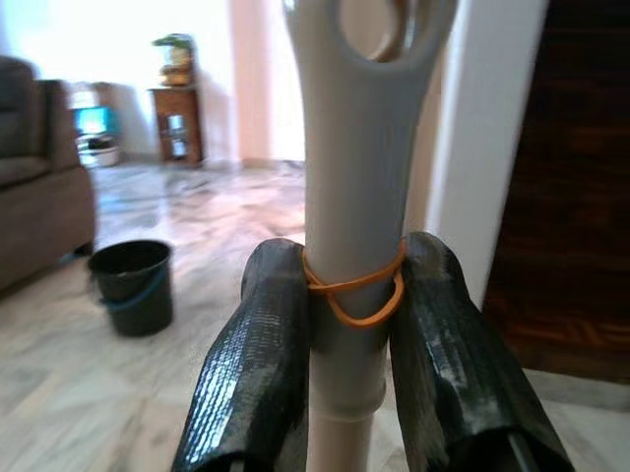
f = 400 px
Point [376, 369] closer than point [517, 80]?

Yes

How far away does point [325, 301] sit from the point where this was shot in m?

The camera is 0.078 metres from point [325, 301].

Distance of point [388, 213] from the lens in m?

Estimated at 0.072 metres.

